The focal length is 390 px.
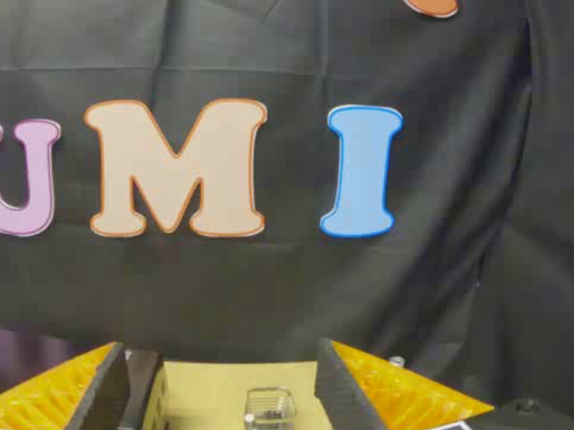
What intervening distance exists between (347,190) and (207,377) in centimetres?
54.5

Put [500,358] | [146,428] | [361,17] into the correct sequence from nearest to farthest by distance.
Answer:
[146,428], [361,17], [500,358]

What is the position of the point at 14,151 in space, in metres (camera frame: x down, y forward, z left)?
(-0.156, 0.693, 0.592)

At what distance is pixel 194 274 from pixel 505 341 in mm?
781

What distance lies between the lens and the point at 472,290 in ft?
3.06

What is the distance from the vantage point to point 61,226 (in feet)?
2.42

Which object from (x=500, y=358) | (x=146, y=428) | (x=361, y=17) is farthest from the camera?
(x=500, y=358)

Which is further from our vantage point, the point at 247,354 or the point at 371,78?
the point at 247,354

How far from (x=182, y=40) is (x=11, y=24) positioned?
0.44 meters

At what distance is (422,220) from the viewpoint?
2.675 ft

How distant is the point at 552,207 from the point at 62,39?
45.40 inches

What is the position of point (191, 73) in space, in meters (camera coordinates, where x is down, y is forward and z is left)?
(-0.318, 0.695, 0.179)

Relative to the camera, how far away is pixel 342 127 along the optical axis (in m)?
0.75

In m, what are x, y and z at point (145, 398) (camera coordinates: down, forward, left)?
(0.273, 0.421, 0.169)

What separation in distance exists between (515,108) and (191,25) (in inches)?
30.44

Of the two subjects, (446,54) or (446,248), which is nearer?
(446,54)

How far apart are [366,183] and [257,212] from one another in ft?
0.76

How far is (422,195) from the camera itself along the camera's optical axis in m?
0.81

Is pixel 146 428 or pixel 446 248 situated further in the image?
pixel 446 248

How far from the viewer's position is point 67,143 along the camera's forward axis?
2.284 ft

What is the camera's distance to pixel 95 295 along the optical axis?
2.544ft

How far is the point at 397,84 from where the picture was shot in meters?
0.75

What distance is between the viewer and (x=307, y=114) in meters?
0.74
